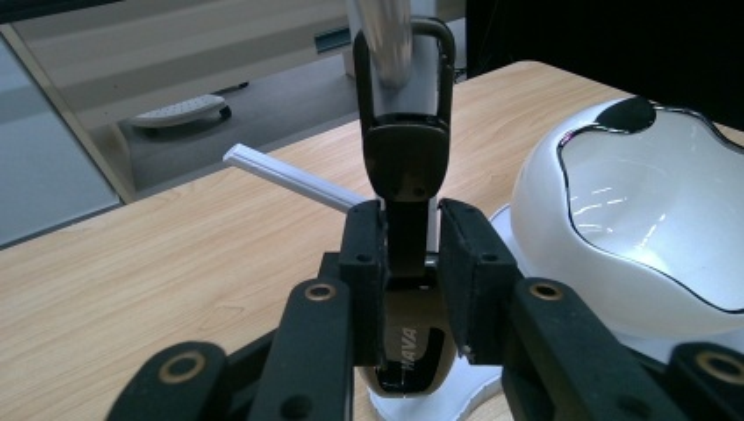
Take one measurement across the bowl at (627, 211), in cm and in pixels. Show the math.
Real size ≈ 12.1 cm
Opposite edges: (626, 99), (626, 334)
Size in the image = 334 − 99 = 235 px
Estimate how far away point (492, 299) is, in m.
0.078
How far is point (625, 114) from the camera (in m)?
0.194
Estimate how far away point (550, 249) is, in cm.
19.0
